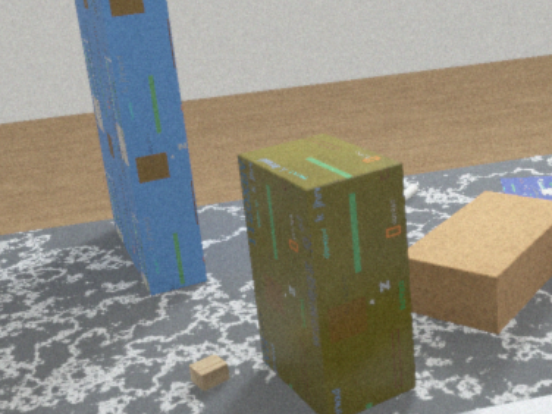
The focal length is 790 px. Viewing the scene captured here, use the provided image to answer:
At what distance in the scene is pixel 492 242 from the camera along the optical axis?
64.9cm

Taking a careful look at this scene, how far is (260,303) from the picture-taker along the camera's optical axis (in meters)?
0.589

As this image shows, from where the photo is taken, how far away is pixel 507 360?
57.7 centimetres

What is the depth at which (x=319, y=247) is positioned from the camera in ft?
1.604

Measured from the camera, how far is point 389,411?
539 millimetres

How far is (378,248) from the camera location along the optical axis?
51.0 centimetres

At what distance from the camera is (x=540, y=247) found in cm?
65.7

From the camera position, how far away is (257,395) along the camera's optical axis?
575 mm

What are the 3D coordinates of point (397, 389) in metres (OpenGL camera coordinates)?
(0.084, -0.126, -0.551)

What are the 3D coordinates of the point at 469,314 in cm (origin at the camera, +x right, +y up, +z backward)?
(15.2, -8.5, -62.1)

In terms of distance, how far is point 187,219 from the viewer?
2.408 ft
